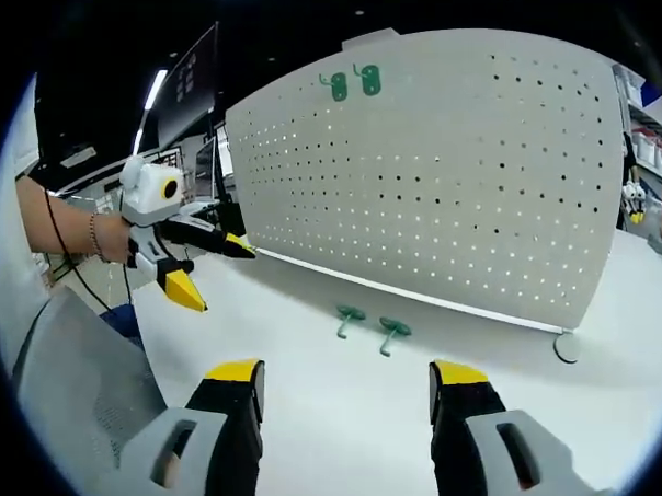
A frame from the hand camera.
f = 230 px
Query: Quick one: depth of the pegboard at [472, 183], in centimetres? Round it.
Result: 22 cm
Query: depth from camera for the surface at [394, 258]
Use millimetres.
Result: 333 mm
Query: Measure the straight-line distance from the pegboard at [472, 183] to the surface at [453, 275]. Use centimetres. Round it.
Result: 13 cm
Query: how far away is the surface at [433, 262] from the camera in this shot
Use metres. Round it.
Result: 0.29 m
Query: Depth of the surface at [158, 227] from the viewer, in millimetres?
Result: 222 mm
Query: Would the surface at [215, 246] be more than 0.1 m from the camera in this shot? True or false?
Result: True
